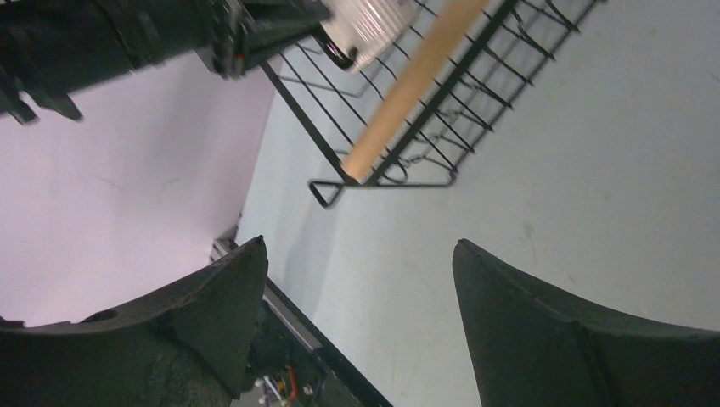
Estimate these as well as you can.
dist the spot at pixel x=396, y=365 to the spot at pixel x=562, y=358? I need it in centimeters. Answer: 41.4 cm
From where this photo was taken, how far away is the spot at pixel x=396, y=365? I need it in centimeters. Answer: 44.7 cm
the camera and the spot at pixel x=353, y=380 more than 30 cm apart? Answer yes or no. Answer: Yes
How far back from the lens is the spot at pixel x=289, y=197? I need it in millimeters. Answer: 614 mm
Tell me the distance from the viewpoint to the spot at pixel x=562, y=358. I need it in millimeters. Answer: 69 mm
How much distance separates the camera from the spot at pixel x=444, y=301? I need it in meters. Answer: 0.406 m
